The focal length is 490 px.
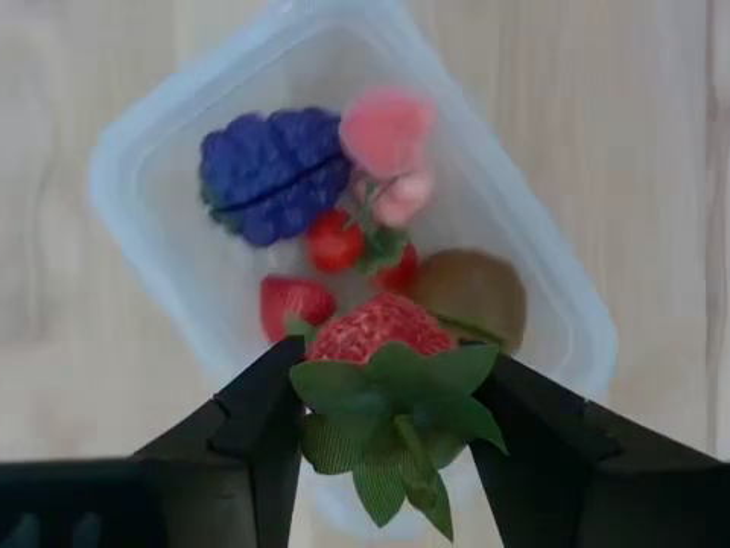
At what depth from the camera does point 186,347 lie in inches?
8.46

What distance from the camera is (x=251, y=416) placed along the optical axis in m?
0.07

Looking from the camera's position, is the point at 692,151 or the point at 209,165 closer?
the point at 209,165

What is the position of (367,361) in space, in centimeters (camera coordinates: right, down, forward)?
(0.0, 1.6, 8.7)

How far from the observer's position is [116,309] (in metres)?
0.21

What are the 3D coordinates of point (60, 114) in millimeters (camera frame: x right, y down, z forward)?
(-132, -69, 206)

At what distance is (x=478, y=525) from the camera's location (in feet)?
0.75

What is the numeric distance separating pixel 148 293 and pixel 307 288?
0.08 m

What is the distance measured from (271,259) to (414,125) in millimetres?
86

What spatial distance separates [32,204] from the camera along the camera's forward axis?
20.7cm

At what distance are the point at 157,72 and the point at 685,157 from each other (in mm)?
238

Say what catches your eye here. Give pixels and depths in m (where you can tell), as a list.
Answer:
- clear tupperware [128, 140]
- pink fruit [385, 130]: 0.169 m

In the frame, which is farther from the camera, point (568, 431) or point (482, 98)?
point (482, 98)

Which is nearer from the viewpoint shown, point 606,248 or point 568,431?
point 568,431

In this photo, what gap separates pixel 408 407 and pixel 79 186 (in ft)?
0.62

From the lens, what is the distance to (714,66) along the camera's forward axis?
227 mm

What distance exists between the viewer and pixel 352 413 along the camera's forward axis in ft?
0.28

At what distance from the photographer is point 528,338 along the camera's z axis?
200 millimetres
